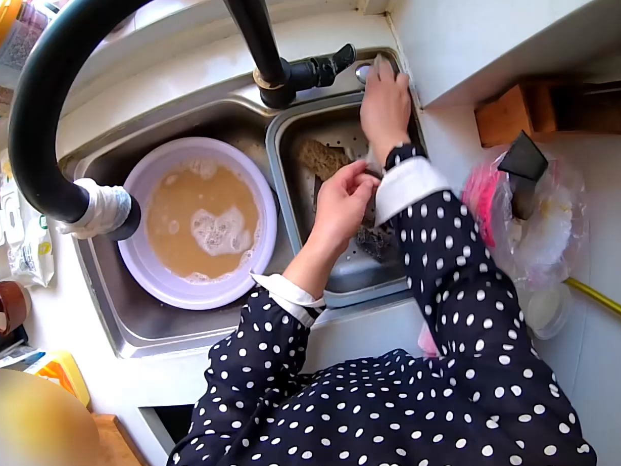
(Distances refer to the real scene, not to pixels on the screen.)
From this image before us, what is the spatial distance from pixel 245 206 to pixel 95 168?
0.312 meters

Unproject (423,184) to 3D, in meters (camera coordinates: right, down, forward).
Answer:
(0.128, -0.057, 0.335)

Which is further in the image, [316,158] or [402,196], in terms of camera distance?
[316,158]

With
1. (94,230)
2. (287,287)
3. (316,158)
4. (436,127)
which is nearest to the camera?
(94,230)

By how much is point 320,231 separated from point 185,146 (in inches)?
15.12

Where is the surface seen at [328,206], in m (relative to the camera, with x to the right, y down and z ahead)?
(0.020, -0.030, 0.352)

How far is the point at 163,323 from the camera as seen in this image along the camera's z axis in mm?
543

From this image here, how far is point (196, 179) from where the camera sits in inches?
23.48

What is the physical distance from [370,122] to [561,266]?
0.321 m

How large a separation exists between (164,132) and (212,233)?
22.8 centimetres

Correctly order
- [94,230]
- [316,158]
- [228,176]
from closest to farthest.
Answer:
[94,230] < [316,158] < [228,176]

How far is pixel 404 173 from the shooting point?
0.347 m

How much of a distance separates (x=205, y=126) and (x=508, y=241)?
519 millimetres

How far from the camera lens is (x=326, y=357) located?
0.466m

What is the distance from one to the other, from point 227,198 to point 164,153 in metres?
0.161

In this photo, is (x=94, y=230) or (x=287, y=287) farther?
(x=287, y=287)

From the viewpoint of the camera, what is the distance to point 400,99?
38.2 cm

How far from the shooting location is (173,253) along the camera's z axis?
0.614 m

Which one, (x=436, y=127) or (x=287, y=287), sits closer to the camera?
(x=287, y=287)

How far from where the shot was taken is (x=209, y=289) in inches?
22.99

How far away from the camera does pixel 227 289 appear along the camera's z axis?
1.918 ft

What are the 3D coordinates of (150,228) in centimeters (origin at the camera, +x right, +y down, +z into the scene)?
(-34.4, -1.3, 60.7)

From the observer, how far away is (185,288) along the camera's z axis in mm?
575
